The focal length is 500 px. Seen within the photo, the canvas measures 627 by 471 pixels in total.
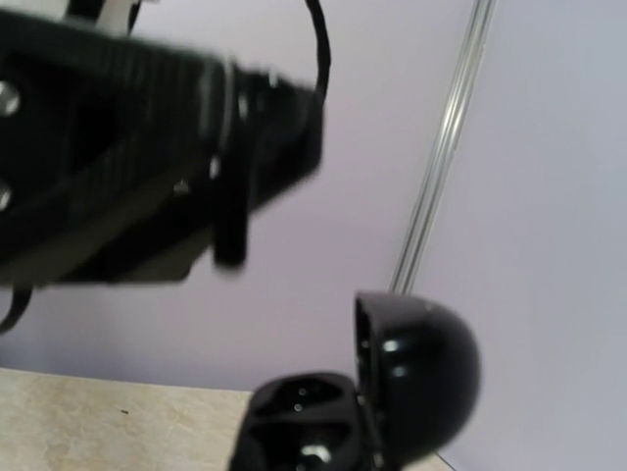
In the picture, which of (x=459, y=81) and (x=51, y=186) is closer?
(x=51, y=186)

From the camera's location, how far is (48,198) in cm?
8.5

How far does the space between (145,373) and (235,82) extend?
0.803 m

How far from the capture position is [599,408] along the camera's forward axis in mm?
589

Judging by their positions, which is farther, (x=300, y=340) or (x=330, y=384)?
(x=300, y=340)

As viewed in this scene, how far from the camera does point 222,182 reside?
0.072m

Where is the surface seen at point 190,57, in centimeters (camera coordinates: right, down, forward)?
(-1.8, -2.6, 7.1)

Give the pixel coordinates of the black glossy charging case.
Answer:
(392, 378)

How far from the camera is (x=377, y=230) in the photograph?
937mm

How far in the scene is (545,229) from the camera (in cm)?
72.5

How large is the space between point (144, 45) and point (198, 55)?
0.51 inches

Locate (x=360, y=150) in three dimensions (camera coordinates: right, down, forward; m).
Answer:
(0.091, -0.151, 0.876)

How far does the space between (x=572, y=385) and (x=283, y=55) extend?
0.654 metres

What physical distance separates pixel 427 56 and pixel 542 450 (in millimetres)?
702

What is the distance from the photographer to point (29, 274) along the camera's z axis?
93 mm

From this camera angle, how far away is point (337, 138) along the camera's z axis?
850 mm

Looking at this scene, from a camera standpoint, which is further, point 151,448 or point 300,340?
point 300,340

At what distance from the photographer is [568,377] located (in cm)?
64.0
